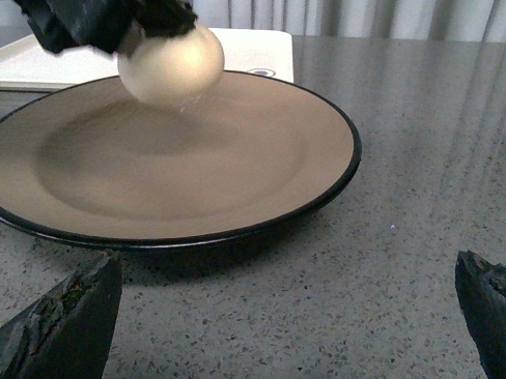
Say whether the arm needs to shift left or right to align with the plate at [87, 168].
1. right 2. left
-> 2
How far away along the pointing direction is the plate at [87, 168] from the gripper fingertips?
1. 8.9 centimeters 2. 5.2 centimeters 3. 15.4 centimeters 4. 3.0 centimeters
-> 3
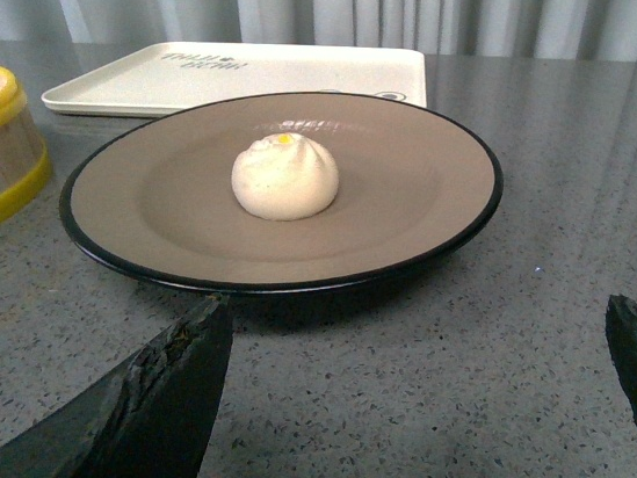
Say whether the arm needs to shift left or right to align with the plate at [151, 208].
1. right 2. left
-> 2
How far away along the pointing direction is the steamer basket at [24, 158] from the gripper fingertips?
1. 19.8 centimeters 2. 11.5 centimeters 3. 58.8 centimeters 4. 34.2 centimeters
-> 1
